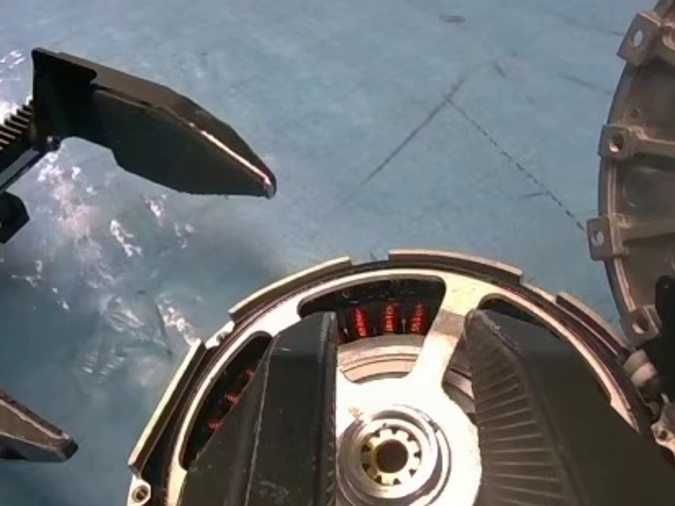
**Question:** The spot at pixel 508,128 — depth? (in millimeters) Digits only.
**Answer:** 221

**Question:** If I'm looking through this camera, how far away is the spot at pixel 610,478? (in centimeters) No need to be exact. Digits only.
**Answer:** 6

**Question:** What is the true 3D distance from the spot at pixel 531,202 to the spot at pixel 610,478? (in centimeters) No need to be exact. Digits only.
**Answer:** 14

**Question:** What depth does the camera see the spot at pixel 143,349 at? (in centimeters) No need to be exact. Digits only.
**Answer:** 18

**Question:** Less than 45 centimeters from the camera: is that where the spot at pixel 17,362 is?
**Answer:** Yes.

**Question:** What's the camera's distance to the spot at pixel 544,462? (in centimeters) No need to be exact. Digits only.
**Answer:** 7

